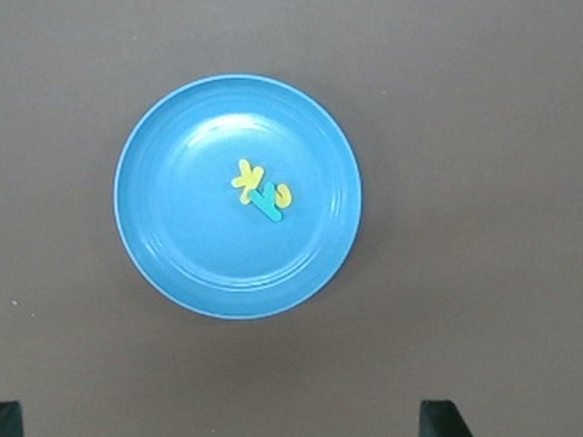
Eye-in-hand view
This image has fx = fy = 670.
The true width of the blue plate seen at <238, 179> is 19.6 centimetres.
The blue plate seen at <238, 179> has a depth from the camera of 55.4 centimetres.
